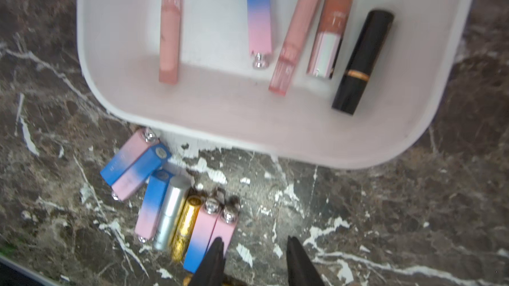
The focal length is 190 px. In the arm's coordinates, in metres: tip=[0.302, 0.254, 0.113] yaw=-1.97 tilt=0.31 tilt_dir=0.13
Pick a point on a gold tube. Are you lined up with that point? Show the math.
Gold tube: pixel (186, 223)
Spot straight below the gripper: (271, 152)
Gap right in the picture ≈ -0.089 m
Gap up in the picture ≈ -0.072 m
Picture right, in the arm's axes = (cos(yaw), sin(yaw)) = (cos(-1.97), sin(-1.97)) = (-0.389, -0.921)
Picture up, in the arm's axes = (-sin(yaw), cos(yaw)) = (0.921, -0.389)
Move = gap right · picture right + gap up · picture up = -0.089 · (-0.389, -0.921) + (-0.072) · (0.921, -0.389) = (-0.032, 0.110) m
New position = tip + move = (0.302, 0.254) + (-0.032, 0.110) = (0.270, 0.364) m
Distance to move = √((-0.032)² + 0.110²) = 0.115 m
Lined up (within 0.02 m)? 0.115 ≥ 0.02, so no
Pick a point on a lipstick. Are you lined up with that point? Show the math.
Lipstick: pixel (378, 21)
Spot straight below the gripper: (271, 152)
Gap right in the picture ≈ 0.081 m
Gap up in the picture ≈ 0.110 m
Picture right, in the arm's axes = (cos(yaw), sin(yaw)) = (cos(-1.97), sin(-1.97)) = (-0.389, -0.921)
Picture up, in the arm's axes = (-sin(yaw), cos(yaw)) = (0.921, -0.389)
Move = gap right · picture right + gap up · picture up = 0.081 · (-0.389, -0.921) + 0.110 · (0.921, -0.389) = (0.070, -0.117) m
New position = tip + move = (0.302, 0.254) + (0.070, -0.117) = (0.372, 0.137) m
Distance to move = √(0.070² + (-0.117)²) = 0.136 m
Lined up (within 0.02 m)? 0.136 ≥ 0.02, so no
